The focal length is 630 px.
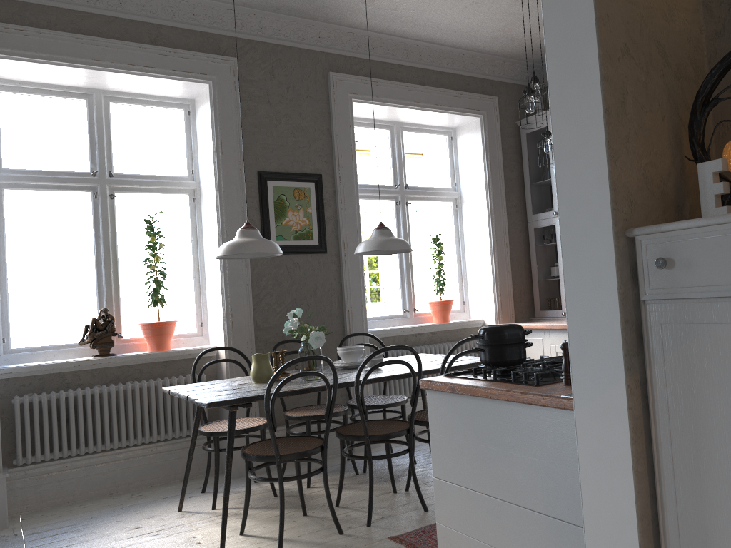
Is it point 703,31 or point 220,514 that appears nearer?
point 703,31

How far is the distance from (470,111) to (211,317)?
2936 millimetres

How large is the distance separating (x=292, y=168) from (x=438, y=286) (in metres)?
1.81

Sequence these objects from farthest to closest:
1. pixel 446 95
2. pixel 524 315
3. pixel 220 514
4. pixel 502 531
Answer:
pixel 524 315
pixel 446 95
pixel 220 514
pixel 502 531

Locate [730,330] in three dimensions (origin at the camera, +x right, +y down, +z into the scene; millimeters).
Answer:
(726, 120, 1359)

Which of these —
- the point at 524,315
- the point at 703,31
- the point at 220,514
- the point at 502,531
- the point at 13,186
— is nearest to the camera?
the point at 703,31

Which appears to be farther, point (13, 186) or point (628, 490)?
point (13, 186)

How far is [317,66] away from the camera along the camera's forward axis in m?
4.96

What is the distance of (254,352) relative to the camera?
14.7 feet

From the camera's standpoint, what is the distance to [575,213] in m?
1.65

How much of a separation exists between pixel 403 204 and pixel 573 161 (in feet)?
13.6

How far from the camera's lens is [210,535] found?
3269 mm

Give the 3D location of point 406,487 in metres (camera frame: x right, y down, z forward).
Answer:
(0.08, 1.28, 3.78)

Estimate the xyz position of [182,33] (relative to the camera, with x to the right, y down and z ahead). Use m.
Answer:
(-1.47, -1.68, 4.41)

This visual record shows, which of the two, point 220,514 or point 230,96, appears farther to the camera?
point 230,96

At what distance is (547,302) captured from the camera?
583 centimetres

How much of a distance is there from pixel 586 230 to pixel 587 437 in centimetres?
54

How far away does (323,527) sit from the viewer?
327 cm

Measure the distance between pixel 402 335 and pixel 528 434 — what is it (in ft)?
11.8

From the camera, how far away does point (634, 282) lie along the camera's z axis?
157 centimetres

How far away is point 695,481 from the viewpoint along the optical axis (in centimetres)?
144

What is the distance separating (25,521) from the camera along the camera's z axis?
3.73 meters

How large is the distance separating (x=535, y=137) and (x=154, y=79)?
3.34 metres
